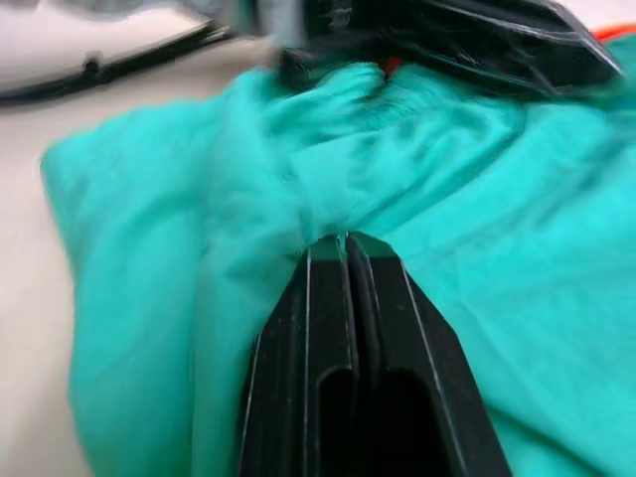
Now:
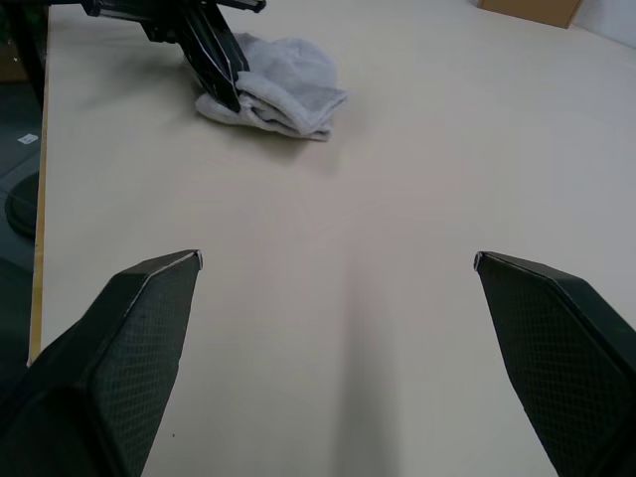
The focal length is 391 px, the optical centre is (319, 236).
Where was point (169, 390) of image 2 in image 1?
on the gripper
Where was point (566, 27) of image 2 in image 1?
out of view
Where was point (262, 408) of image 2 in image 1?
out of view
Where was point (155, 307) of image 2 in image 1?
on the gripper
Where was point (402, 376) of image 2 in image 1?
out of view
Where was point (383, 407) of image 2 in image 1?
out of view
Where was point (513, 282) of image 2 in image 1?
on the gripper
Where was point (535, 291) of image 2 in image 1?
on the gripper
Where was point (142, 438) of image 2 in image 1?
on the gripper
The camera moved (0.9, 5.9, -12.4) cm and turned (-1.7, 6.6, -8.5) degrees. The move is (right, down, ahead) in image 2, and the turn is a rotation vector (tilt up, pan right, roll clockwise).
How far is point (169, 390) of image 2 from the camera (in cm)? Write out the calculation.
In image 1: it moves with the camera, so can't triangulate
Depth ≈ 7.9 cm
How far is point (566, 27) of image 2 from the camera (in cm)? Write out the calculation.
In image 1: out of view, so can't triangulate
Depth ≈ 67.6 cm
